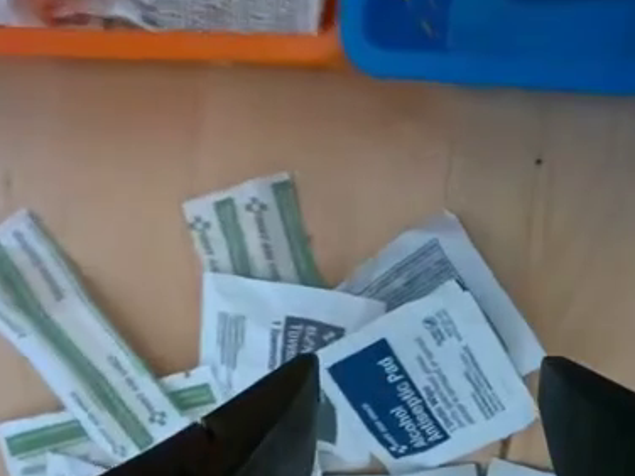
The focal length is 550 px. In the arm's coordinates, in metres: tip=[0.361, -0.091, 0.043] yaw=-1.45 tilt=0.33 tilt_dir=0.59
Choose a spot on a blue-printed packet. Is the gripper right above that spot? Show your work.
Blue-printed packet: pixel (423, 384)
Where the gripper would land: (422, 350)
Error right in the picture ≈ 0.001 m
Error up in the picture ≈ -0.009 m
Picture right, in the arm's axes = (cos(yaw), sin(yaw)) = (cos(-1.45), sin(-1.45)) = (0.121, -0.993)
Picture up, in the arm's axes = (-sin(yaw), cos(yaw)) = (0.993, 0.121)
Move = error right × picture right + error up × picture up = 0.001 × (0.121, -0.993) + (-0.009) × (0.993, 0.121) = (-0.009, -0.002) m
New position = tip + move = (0.361, -0.091) + (-0.009, -0.002) = (0.352, -0.093) m
Distance to move = √((-0.009)² + (-0.002)²) = 0.009 m
Lined up (within 0.02 m)? 0.009 < 0.02, so yes
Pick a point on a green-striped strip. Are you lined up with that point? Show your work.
Green-striped strip: pixel (46, 316)
Where the gripper would land: (422, 350)
Error right in the picture ≈ -0.119 m
Error up in the picture ≈ 0.007 m
Picture right, in the arm's axes = (cos(yaw), sin(yaw)) = (cos(-1.45), sin(-1.45)) = (0.121, -0.993)
Picture up, in the arm's axes = (-sin(yaw), cos(yaw)) = (0.993, 0.121)
Move = error right × picture right + error up × picture up = -0.119 × (0.121, -0.993) + 0.007 × (0.993, 0.121) = (-0.007, 0.119) m
New position = tip + move = (0.361, -0.091) + (-0.007, 0.119) = (0.354, 0.028) m
Distance to move = √((-0.007)² + 0.119²) = 0.119 m
Lined up (within 0.02 m)? 0.119 ≥ 0.02, so no
